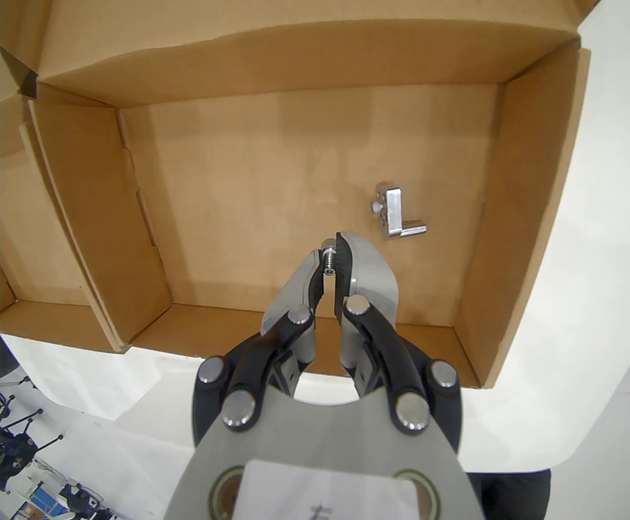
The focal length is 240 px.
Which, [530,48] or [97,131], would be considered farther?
[97,131]

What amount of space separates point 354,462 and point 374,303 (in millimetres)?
59

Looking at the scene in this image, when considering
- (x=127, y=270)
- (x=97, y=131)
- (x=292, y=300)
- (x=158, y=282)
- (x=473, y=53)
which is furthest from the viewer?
(x=158, y=282)

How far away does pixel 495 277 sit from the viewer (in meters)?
0.160

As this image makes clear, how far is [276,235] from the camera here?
0.211 m

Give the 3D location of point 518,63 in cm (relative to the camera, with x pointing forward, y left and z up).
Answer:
(12.3, -10.8, 10.1)

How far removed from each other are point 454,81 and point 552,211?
0.331 feet

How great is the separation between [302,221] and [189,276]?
14.0 centimetres

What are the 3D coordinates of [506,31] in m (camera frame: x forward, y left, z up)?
(0.099, -0.083, 0.097)

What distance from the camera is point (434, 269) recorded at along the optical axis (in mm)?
201

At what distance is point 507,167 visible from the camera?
5.92 inches

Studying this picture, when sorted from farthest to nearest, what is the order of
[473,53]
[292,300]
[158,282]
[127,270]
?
[158,282]
[127,270]
[473,53]
[292,300]

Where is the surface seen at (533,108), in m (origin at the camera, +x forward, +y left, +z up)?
(0.126, -0.118, 0.077)

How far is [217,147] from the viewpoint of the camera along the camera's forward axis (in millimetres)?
189

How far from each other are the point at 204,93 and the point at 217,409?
20.1cm

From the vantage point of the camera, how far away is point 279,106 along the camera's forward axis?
0.172 metres

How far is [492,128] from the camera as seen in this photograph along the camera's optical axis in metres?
0.159

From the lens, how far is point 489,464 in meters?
0.298

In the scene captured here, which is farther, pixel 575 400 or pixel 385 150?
pixel 575 400

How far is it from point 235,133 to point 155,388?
316mm

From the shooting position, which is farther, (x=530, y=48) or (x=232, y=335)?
(x=232, y=335)

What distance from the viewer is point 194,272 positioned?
23.8 cm

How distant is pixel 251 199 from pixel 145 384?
1.197ft
